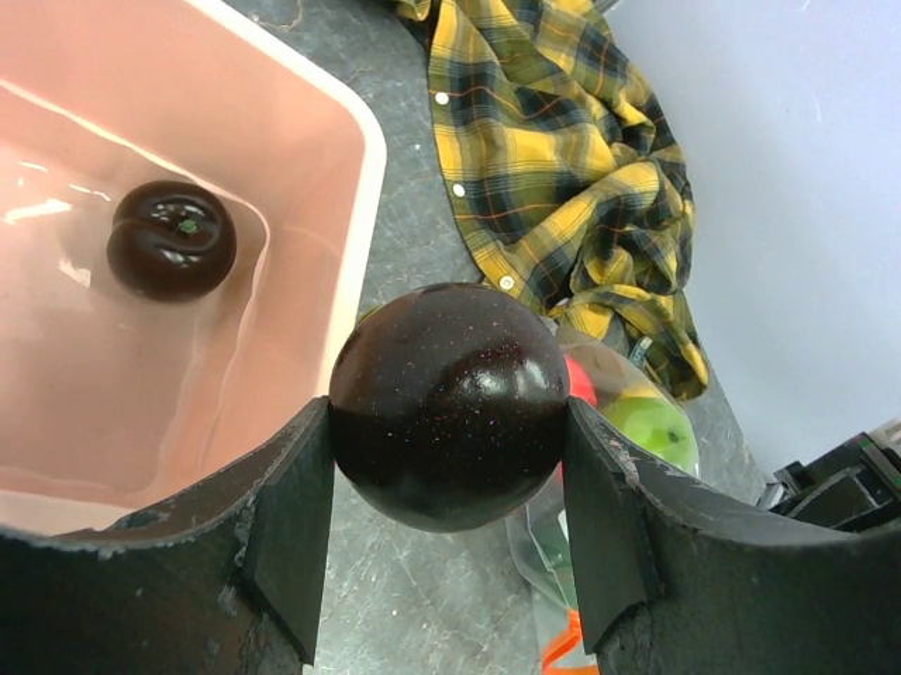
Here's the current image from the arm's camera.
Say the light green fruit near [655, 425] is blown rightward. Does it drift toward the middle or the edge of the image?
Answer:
the edge
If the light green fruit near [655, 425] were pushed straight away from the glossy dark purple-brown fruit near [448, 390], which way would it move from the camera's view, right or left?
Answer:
right
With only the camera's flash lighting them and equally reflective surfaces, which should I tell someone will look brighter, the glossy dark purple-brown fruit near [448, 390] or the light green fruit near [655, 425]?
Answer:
the glossy dark purple-brown fruit
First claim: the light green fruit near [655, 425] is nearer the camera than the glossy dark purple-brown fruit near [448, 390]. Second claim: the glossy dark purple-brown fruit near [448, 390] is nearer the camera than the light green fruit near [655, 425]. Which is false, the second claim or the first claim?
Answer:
the first claim
